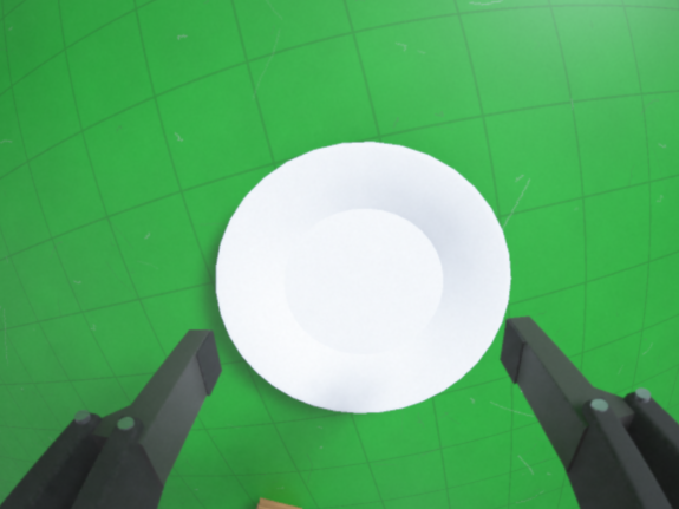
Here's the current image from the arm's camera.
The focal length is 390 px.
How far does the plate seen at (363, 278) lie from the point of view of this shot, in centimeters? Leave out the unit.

19.8

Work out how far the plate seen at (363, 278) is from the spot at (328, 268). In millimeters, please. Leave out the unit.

18

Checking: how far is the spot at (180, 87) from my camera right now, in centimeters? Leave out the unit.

17.2

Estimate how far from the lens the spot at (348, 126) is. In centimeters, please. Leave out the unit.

17.7

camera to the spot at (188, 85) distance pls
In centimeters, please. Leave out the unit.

17.2

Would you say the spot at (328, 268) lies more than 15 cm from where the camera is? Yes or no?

yes

